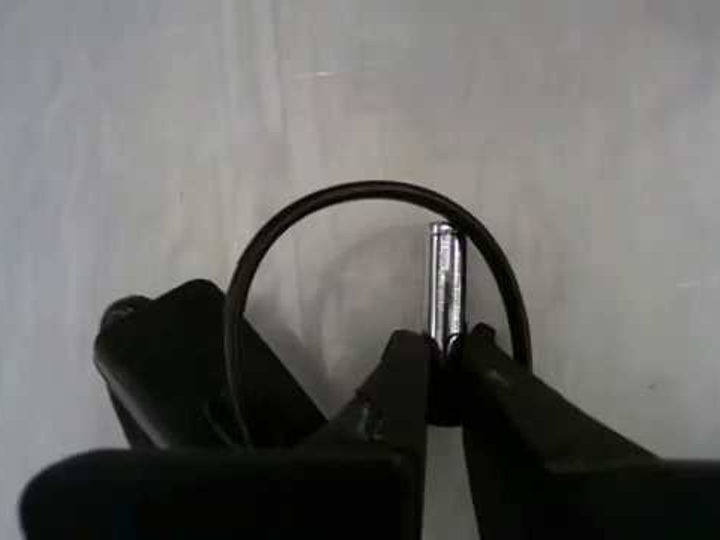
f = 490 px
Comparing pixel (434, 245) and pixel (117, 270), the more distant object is pixel (117, 270).
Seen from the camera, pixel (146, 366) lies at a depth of 10.2 centimetres.
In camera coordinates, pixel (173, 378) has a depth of 10.1 centimetres.
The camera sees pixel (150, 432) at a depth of 9.8 centimetres.
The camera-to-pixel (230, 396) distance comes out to 9.8 centimetres.
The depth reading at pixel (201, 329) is 10.7 centimetres.
